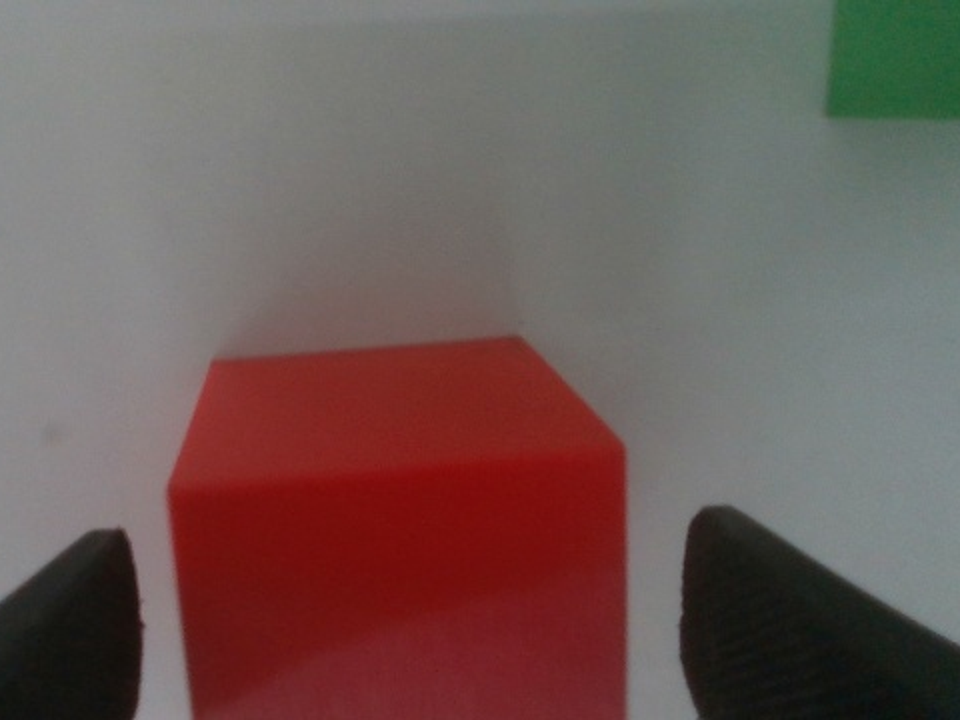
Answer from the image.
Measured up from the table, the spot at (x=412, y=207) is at 0.000 m.
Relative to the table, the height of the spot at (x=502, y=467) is 0.052 m.
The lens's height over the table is 0.149 m.
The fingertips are 0.040 m off the table.
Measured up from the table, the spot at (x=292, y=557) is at 0.053 m.
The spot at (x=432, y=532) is 0.053 m above the table.
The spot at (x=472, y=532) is 0.053 m above the table.
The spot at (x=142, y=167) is 0.000 m above the table.
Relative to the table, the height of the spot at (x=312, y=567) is 0.053 m.
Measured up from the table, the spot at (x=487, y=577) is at 0.053 m.
